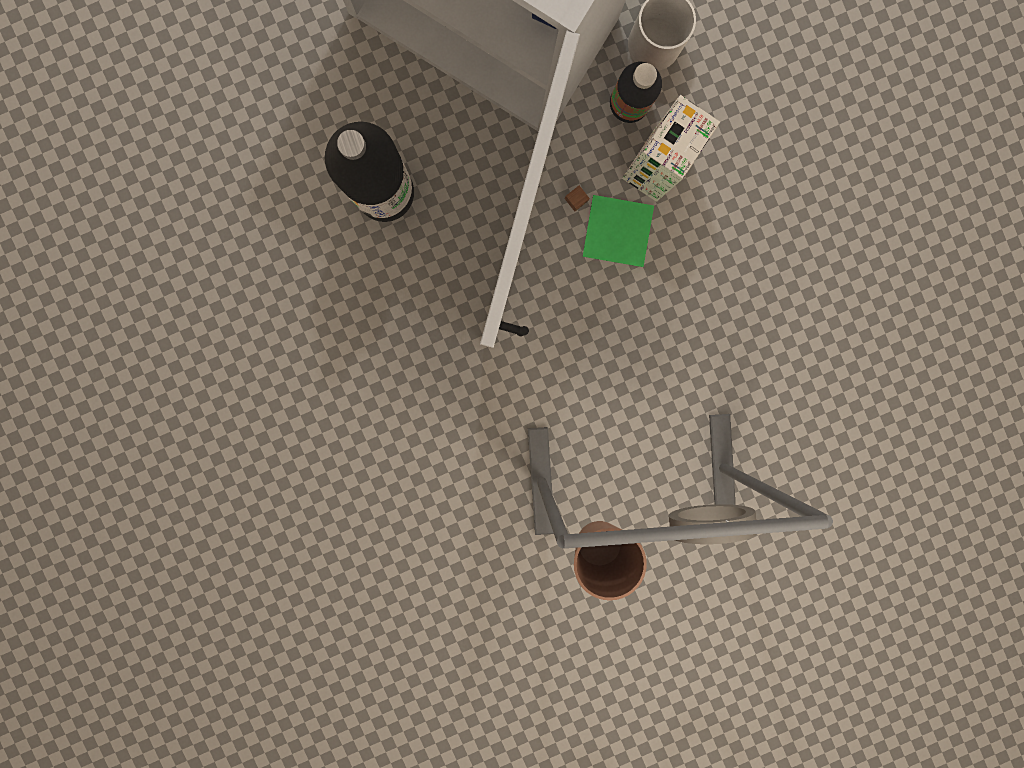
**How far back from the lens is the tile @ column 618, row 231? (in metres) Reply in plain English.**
Depth: 1.30 meters.

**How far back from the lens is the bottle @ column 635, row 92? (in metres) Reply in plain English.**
Estimated at 1.19 meters.

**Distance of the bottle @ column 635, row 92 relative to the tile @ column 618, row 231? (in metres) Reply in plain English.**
Approximately 0.20 meters.

